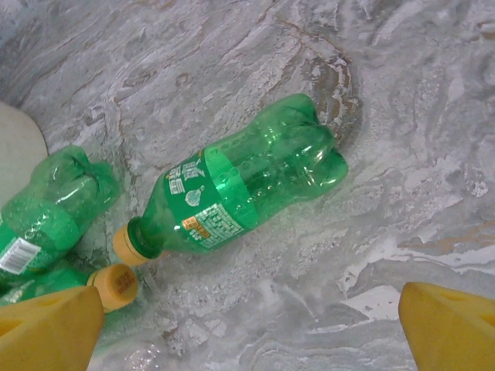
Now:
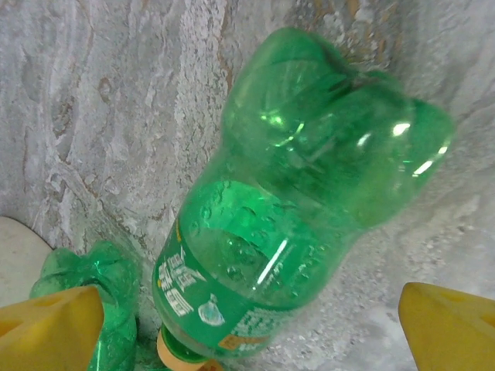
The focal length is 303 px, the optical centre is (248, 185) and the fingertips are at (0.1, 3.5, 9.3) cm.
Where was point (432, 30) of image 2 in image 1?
[361, 142]
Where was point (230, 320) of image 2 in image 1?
[201, 205]
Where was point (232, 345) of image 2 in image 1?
[189, 226]
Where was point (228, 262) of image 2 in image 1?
[223, 170]
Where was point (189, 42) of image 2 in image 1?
[250, 85]
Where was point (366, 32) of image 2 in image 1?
[335, 127]
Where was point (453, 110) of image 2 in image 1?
[354, 181]
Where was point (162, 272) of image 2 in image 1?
[174, 171]
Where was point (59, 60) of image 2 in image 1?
[163, 49]
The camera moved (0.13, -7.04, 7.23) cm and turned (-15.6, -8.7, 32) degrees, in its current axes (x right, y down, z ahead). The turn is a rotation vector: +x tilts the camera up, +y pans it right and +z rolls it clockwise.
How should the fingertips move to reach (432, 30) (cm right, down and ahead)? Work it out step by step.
In image 1: (361, 142)
Lens distortion: small
Without the rotation = (361, 142) rotated by (15.6, 8.7, -32) degrees = (357, -30)
Shift in x = 357 - 432 = -75 px
Pixels from centre = 357 - 248 = 109 px
Depth = (focal length * move right - pixels from centre * move ahead) / shift = (303 * 0.13 - 109 * 7.23) / (-75) = (39.39 - 788.07) / (-75) = -748.68 / (-75) = 10.0 cm
Right of the camera ~ 6.2 cm
Down from the camera ~ -5.2 cm
From the fingertips = (right, down, depth) - fingertips = (6.2, -5.2, 10.0) - (0.1, 3.5, 9.3) = (6.1, -8.7, 0.7) cm
If I closed now, would that point be between the fingertips? no
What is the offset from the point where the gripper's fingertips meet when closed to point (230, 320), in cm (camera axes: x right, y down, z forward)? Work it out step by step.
In image 1: (201, 205)
Lens distortion: small
Without the rotation = (201, 205) rotated by (15.6, 8.7, -32) degrees = (240, 135)
Shift in y = 135 - 320 = -185 px
Pixels from centre = 135 - 185 = -50 px
Depth = (focal length * move down - pixels from centre * move ahead) / shift = (303 * (-7.04) - (-50) * 7.23) / (-185) = (-2133.12 - (-361.5)) / (-185) = -1771.62 / (-185) = 9.6 cm
Right of the camera = (x - centre x) * depth / focal length = (230 - 248) * 9.6 / 303 = -0.6 cm
Down from the camera = (y - centre y) * depth / focal length = (320 - 185) * 9.6 / 303 = 4.3 cm
From the fingertips = (right, down, depth) - fingertips = (-0.6, 4.3, 9.6) - (0.1, 3.5, 9.3) = (-0.7, 0.8, 0.3) cm
If I closed now, would that point be between the fingertips? yes
